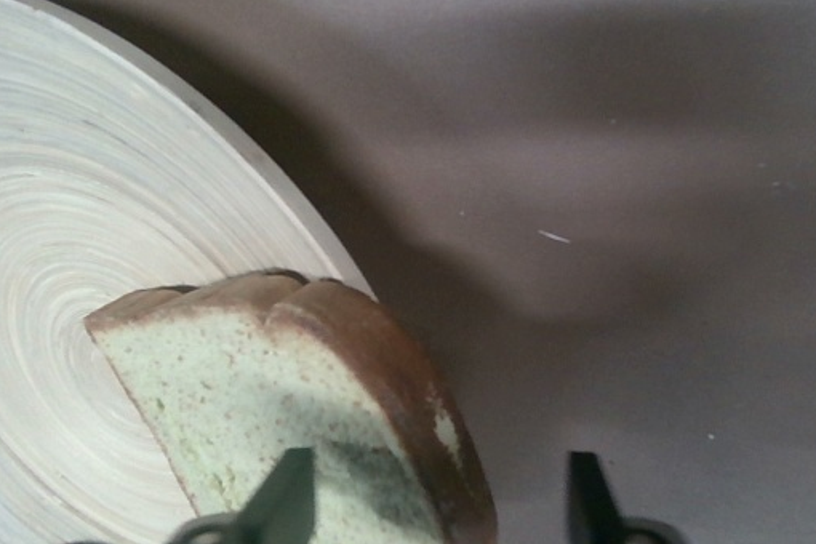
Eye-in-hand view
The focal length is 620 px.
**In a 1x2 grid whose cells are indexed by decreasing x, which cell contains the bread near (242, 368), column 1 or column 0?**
column 1

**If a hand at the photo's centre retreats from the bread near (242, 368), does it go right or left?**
right

